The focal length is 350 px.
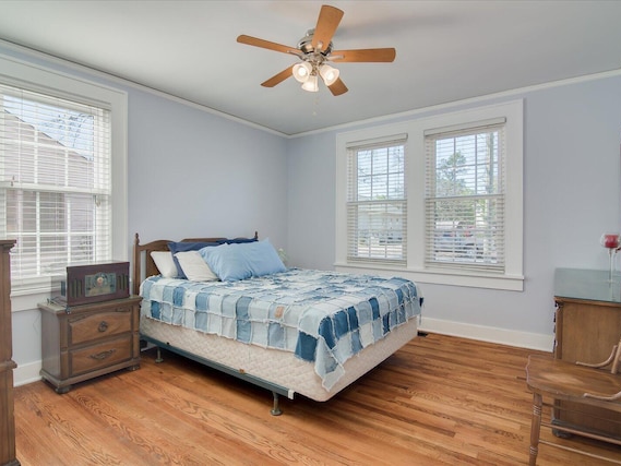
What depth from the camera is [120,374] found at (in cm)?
287

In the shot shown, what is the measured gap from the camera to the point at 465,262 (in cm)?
395

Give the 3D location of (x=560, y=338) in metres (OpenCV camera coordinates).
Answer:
(1.45, 0.61, 2.06)

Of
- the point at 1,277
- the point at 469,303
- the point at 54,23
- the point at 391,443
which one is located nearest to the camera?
the point at 1,277

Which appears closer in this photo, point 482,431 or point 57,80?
point 482,431

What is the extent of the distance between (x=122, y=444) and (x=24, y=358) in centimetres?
144

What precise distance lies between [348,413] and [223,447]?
837 millimetres

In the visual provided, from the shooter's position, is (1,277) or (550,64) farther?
(550,64)

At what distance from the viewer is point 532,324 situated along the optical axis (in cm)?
358

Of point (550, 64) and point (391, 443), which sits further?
point (550, 64)

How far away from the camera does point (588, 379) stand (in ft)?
5.62

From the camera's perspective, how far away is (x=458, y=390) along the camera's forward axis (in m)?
2.65

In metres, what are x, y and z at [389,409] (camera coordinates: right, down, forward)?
(0.53, 1.19, 2.36)

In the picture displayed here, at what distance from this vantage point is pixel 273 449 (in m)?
1.93

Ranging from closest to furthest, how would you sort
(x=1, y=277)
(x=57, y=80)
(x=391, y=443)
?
(x=1, y=277) < (x=391, y=443) < (x=57, y=80)

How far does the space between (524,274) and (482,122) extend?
5.40 feet

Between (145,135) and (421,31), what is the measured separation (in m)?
2.70

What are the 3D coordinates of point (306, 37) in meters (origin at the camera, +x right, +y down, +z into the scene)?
(-0.03, -1.36, 2.43)

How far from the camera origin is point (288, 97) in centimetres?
377

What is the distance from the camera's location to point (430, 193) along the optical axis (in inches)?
164

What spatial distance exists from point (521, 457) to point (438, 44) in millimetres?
2761

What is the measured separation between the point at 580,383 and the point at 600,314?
20.4 inches

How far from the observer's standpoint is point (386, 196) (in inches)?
177
